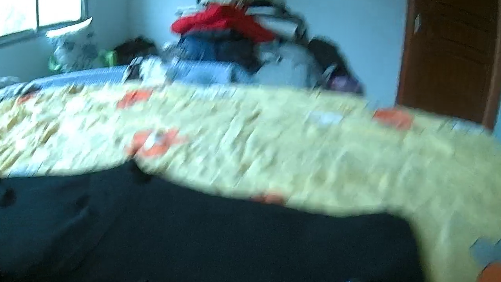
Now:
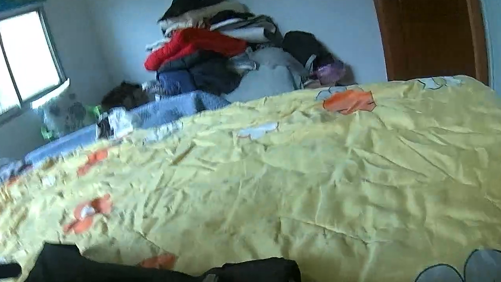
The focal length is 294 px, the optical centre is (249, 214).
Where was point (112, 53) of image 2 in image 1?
[138, 5]
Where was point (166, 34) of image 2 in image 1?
[201, 3]
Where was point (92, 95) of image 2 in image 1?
[106, 41]
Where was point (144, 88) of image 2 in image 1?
[165, 48]
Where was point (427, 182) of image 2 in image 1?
[467, 192]
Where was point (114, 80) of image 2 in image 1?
[132, 33]
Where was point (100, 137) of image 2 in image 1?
[128, 80]
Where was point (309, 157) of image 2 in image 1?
[380, 150]
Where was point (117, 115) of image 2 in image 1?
[150, 64]
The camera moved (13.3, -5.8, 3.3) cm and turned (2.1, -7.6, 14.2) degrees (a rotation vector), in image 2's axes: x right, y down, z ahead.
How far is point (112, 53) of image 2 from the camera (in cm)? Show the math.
In image 1: (138, 5)
Lens distortion: too large to triangulate
Estimated depth ≈ 246.6 cm
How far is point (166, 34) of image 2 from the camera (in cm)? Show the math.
In image 1: (201, 3)
Lens distortion: too large to triangulate
Estimated depth ≈ 187.7 cm
